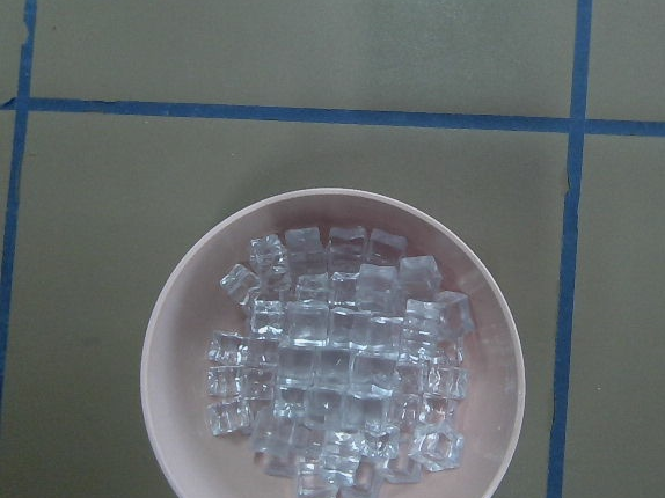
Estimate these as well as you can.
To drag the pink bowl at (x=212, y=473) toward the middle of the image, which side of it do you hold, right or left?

Right

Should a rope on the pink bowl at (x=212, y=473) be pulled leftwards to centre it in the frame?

No

